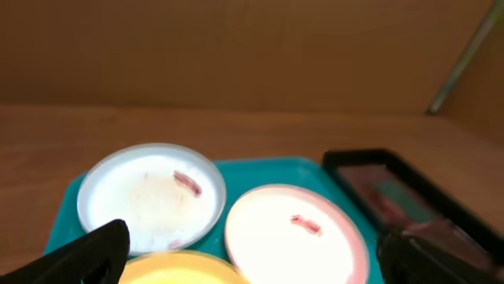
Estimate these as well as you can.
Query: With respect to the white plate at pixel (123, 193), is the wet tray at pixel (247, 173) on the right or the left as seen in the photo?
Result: Right.
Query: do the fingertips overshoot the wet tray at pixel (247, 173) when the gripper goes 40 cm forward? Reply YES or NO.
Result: YES.
